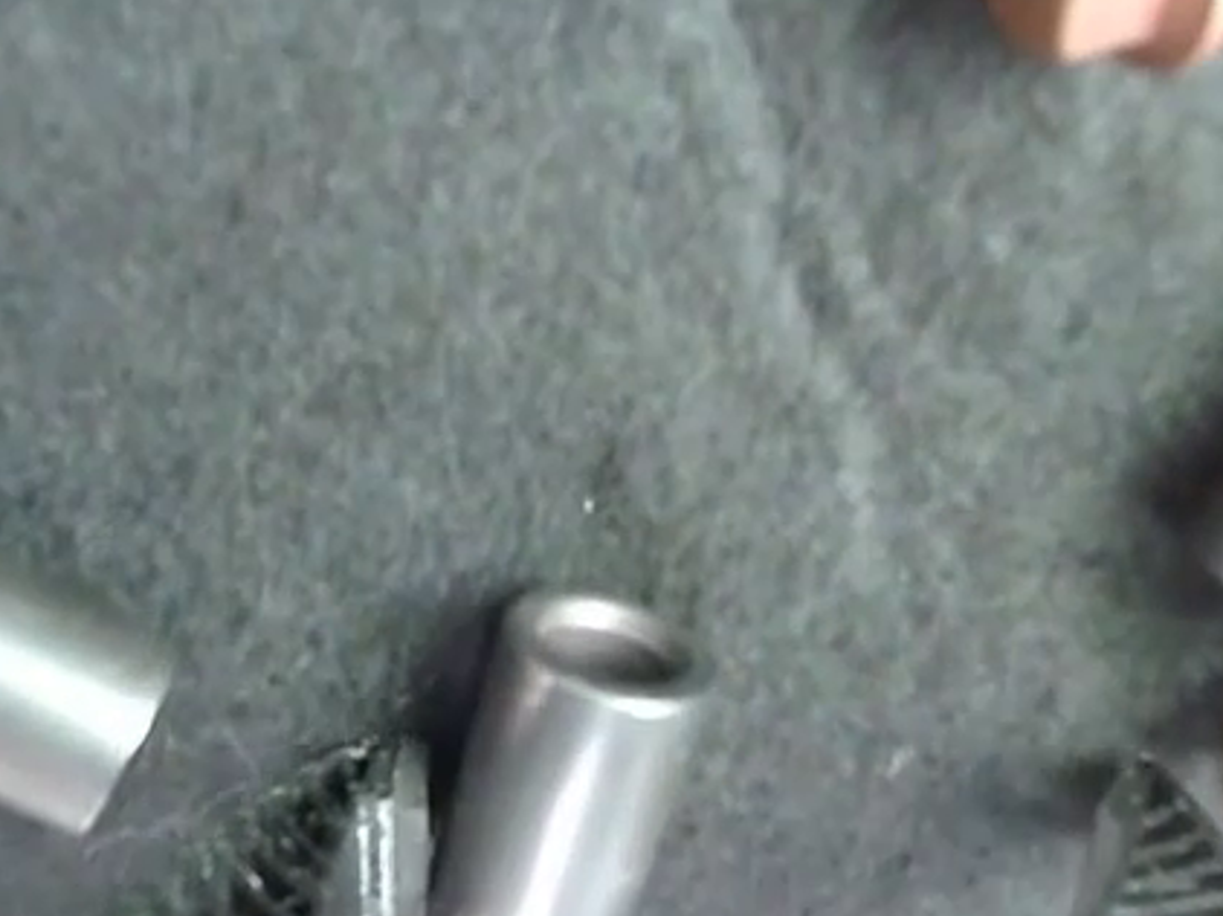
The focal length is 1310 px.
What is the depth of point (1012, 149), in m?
0.110
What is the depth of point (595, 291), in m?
0.114
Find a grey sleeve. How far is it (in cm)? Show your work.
Location: (560, 804)
Edges: (456, 785), (656, 846)
Span in the image = √((656 - 456)² + (846 - 785)²) = 209 px
Physical span ≈ 1.9 cm
Depth = focal length · physical span / span in the image = 1310 · 1.9 / 209 = 11.9 cm
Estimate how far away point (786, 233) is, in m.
0.112
